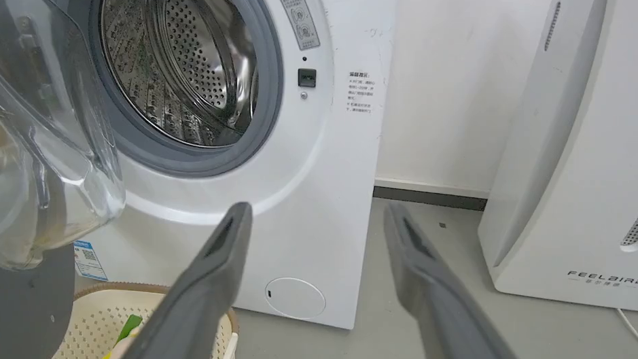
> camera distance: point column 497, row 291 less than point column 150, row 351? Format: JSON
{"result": false}
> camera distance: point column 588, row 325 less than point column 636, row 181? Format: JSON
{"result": false}
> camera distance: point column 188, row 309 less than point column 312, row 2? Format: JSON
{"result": true}
